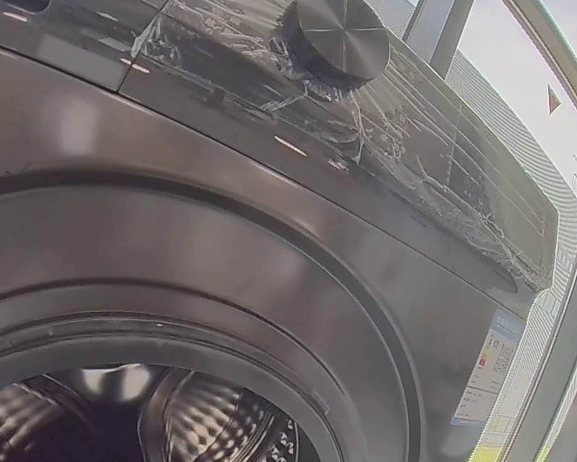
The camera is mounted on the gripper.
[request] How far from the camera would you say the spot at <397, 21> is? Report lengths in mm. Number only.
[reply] 1026
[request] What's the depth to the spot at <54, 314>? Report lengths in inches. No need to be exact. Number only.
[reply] 6
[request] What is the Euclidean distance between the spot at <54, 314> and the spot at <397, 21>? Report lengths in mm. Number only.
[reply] 1167
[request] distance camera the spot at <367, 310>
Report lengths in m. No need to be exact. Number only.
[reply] 0.22
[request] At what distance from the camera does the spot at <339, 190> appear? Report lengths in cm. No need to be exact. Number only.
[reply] 20
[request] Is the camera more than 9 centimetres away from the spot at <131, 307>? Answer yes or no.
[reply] yes
